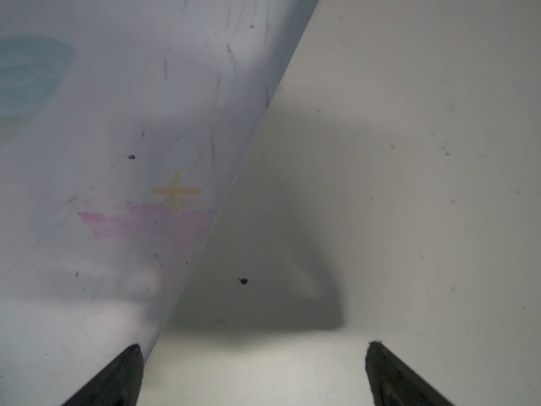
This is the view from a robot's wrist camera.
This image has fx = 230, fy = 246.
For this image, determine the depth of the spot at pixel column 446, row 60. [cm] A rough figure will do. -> roughly 13 cm
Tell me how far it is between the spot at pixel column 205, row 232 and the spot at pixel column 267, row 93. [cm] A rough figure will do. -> roughly 8 cm
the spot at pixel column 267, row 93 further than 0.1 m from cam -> yes
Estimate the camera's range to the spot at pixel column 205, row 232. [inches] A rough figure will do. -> roughly 5 in
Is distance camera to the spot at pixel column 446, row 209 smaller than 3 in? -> no
